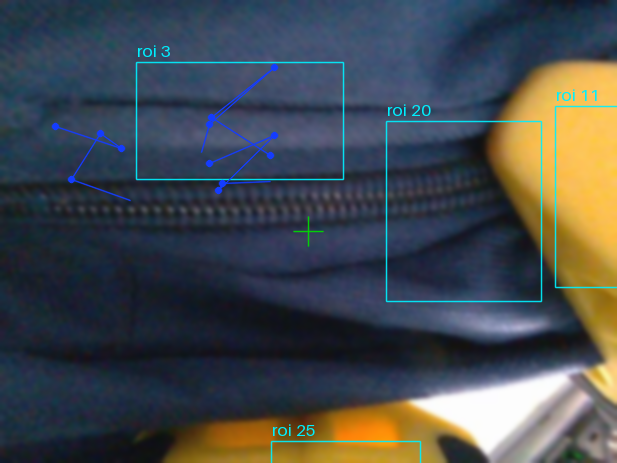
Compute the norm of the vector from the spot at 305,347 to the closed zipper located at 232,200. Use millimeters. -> Approx. 27 mm
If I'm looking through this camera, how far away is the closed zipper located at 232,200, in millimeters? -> Approx. 59 mm
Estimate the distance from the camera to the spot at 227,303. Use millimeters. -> Approx. 65 mm
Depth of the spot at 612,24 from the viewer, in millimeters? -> Approx. 63 mm
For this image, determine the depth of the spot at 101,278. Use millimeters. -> Approx. 62 mm
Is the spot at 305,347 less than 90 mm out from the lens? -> Yes
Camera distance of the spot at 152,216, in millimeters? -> Approx. 58 mm
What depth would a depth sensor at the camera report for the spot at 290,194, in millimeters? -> Approx. 60 mm
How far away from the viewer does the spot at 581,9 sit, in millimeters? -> Approx. 63 mm
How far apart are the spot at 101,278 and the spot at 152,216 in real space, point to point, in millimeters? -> Approx. 14 mm
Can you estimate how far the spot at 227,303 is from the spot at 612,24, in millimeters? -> Approx. 71 mm
